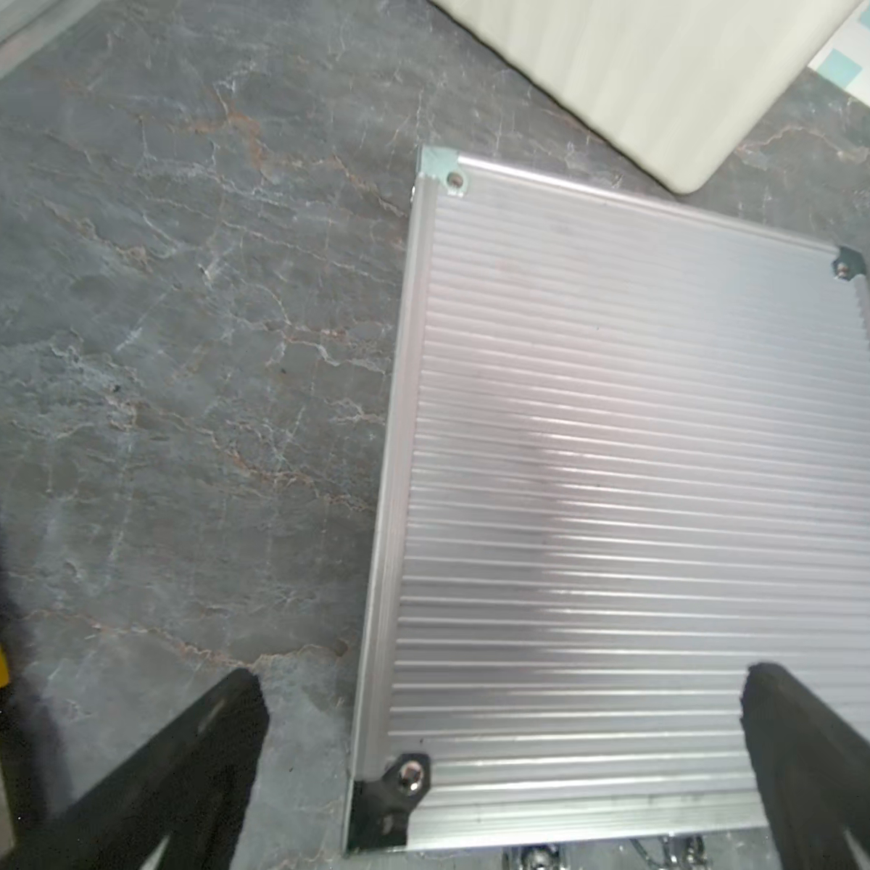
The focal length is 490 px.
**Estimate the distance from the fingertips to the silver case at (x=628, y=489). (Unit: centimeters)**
8.3

